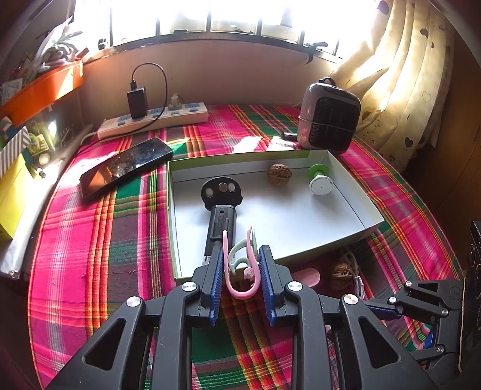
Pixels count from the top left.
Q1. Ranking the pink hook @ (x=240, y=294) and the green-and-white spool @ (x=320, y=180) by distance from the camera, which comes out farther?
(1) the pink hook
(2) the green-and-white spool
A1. (2) the green-and-white spool

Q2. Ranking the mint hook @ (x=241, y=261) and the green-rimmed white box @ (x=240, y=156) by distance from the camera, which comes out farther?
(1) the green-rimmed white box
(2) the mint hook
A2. (1) the green-rimmed white box

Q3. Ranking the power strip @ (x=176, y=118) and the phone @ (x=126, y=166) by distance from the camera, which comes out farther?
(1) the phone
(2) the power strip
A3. (2) the power strip

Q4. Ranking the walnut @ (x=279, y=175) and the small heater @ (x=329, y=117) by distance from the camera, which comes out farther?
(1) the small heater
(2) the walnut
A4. (1) the small heater

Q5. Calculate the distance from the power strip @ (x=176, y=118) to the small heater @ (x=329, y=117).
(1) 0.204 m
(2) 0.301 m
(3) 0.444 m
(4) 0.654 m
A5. (2) 0.301 m

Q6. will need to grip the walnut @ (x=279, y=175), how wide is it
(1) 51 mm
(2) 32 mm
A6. (2) 32 mm

